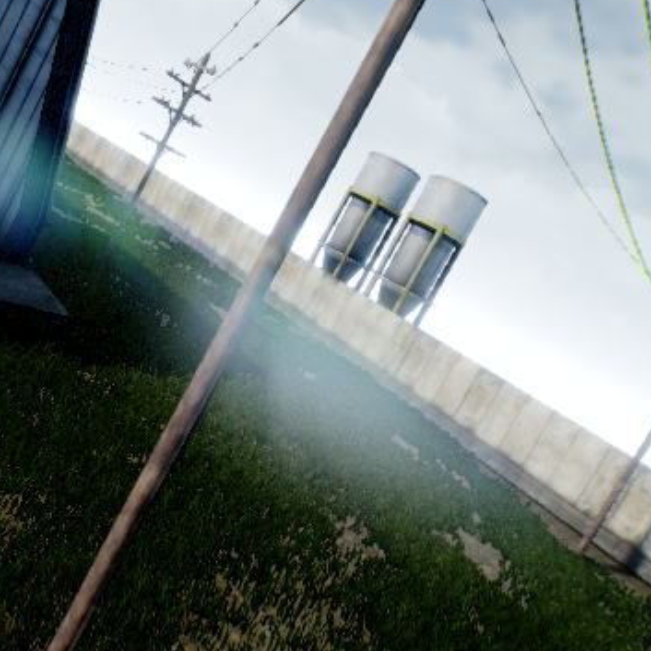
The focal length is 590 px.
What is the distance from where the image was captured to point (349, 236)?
42.8m

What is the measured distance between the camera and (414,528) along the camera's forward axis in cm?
1586

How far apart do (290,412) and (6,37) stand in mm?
13389

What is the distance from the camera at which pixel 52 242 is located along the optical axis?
22187 millimetres

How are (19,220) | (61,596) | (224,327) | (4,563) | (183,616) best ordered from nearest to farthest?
(224,327) → (4,563) → (61,596) → (183,616) → (19,220)

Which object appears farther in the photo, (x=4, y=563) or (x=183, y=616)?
(x=183, y=616)

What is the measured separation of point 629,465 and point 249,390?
43.1 feet

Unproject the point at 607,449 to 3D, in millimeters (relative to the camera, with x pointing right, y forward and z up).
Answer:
(11147, 25429, -4775)

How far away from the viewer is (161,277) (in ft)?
90.5

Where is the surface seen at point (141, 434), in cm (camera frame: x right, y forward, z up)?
(-389, 1229, -222)

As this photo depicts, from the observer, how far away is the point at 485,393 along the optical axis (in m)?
28.6

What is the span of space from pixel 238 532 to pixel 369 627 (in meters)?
2.83

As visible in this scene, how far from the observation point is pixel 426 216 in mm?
38726

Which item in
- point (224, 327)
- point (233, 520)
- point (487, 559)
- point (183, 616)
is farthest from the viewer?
point (487, 559)

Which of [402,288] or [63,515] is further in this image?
[402,288]

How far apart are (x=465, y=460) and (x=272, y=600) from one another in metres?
17.4

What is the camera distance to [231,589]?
9664mm

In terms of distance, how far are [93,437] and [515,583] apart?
11.4 meters

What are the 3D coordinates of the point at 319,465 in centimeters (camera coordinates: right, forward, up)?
(-23, 1638, -368)

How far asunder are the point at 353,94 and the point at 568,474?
2457cm

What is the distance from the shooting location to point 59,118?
51.0 ft

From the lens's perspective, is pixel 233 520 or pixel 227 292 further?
pixel 227 292

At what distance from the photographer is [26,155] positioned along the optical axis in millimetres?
15477
